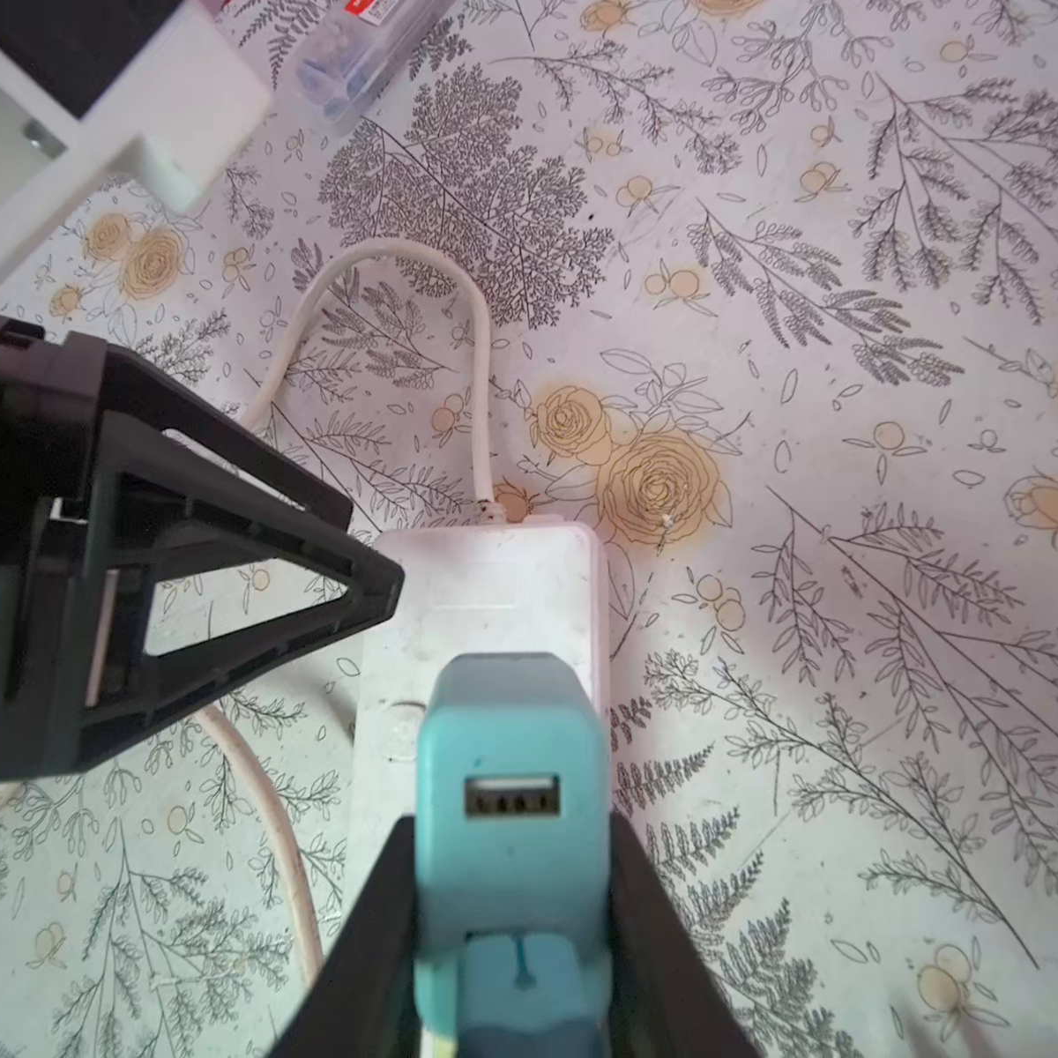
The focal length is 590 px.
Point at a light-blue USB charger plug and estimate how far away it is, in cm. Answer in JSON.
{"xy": [515, 787], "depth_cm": 7.7}
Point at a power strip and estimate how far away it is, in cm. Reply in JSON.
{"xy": [502, 589], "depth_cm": 18.6}
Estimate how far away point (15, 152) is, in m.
0.109
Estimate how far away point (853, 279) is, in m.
0.214
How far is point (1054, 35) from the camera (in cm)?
21.8
